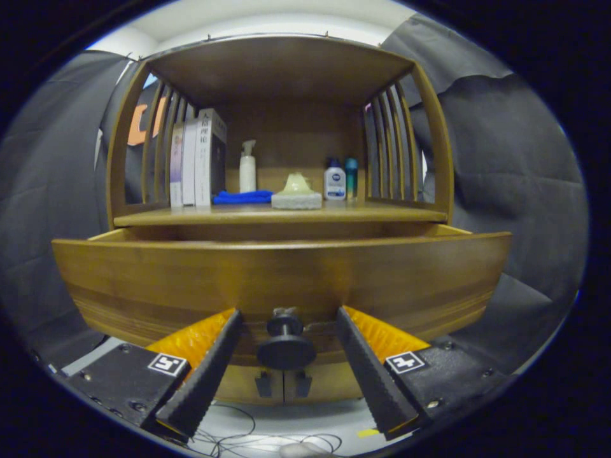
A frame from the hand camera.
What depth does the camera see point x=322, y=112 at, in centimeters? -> 54.1 cm.
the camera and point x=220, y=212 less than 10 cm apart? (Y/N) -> N.
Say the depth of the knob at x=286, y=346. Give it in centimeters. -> 9.9 cm.
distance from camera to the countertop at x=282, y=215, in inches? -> 9.7 in.
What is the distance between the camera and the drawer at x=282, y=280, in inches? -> 5.3 in.
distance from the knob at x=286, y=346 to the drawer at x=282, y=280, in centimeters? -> 5.2 cm.
